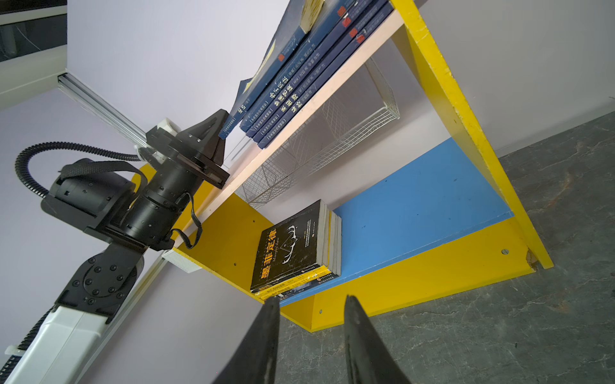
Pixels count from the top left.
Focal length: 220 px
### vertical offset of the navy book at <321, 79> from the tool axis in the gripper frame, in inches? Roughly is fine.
Up by 3 inches.

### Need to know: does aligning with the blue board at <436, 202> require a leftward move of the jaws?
No.

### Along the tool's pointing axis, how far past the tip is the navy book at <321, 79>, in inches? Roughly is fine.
7 inches.

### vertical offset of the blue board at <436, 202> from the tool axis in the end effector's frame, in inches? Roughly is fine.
Down by 4 inches.

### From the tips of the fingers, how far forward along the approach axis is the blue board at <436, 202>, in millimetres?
247 millimetres.

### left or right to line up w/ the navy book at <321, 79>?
Right.

